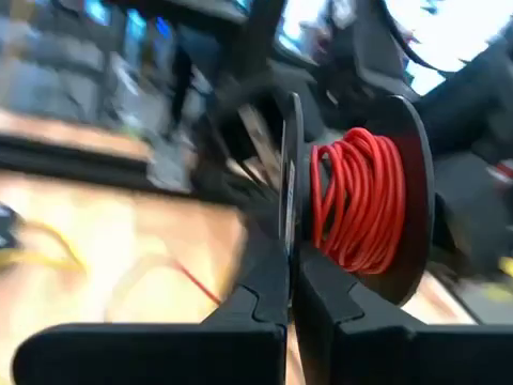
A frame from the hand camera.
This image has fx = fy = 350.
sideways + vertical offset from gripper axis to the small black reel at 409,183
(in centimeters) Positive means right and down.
[4.0, -2.2]
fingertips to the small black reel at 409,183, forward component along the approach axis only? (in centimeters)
0.8
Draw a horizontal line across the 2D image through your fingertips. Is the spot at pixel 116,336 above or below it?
below
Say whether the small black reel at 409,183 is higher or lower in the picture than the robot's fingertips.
higher
